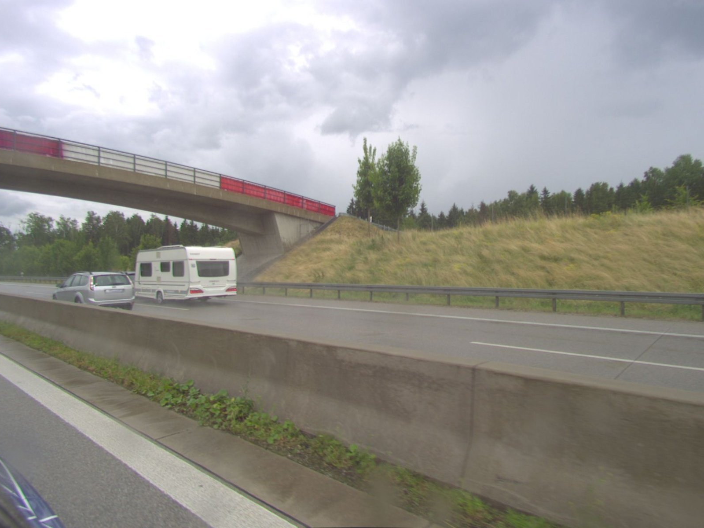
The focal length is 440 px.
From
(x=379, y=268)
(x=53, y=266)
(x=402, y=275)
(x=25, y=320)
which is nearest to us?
(x=25, y=320)

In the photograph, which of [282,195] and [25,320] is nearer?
[25,320]

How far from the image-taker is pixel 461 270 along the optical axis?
22756 millimetres

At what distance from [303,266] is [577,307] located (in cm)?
1931

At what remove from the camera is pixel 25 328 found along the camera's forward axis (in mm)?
10121

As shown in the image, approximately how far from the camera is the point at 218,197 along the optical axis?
3167 cm

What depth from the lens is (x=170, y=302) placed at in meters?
14.3

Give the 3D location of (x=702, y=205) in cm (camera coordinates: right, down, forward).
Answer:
(1530, -248, 1889)

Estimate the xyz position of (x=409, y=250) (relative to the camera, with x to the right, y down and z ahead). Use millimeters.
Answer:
(3557, -822, 27160)

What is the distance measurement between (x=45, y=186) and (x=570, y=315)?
28.1m

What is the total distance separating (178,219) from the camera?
33096 mm

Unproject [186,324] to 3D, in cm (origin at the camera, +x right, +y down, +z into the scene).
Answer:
(-484, 172, 1296)

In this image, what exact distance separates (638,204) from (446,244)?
11.9 m

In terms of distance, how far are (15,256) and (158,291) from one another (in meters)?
77.4

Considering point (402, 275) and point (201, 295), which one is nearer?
point (201, 295)

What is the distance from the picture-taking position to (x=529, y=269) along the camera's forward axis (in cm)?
2010

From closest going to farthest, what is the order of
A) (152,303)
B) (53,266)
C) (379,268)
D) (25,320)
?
(25,320)
(152,303)
(379,268)
(53,266)

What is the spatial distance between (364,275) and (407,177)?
697 cm

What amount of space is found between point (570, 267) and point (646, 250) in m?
2.96

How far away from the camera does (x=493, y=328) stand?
10.7 meters

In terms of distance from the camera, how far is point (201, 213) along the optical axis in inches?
1302

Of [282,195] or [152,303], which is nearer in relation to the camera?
[152,303]

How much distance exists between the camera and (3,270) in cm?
8025
